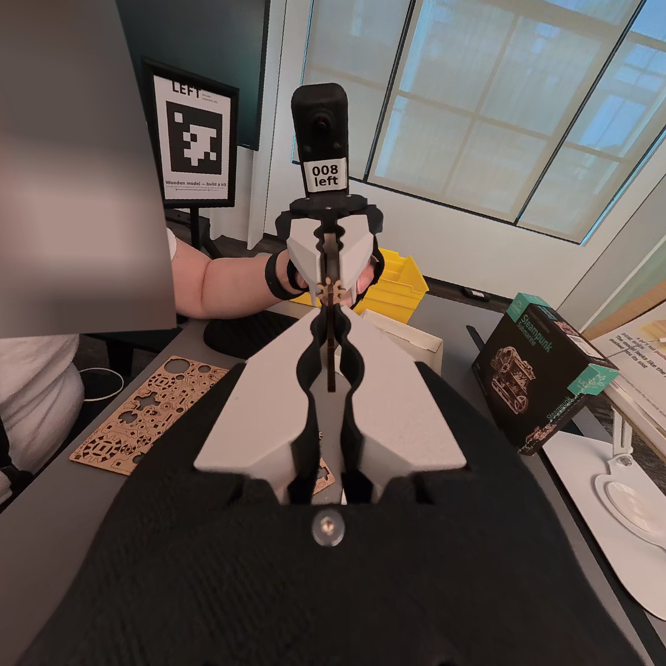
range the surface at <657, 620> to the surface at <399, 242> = 115.0 inches
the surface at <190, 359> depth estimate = 16.0 inches
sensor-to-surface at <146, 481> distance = 2.4 inches
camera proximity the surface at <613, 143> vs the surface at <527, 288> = the surface at <613, 143>
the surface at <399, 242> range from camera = 114.3 inches
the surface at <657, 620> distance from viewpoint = 10.9 inches
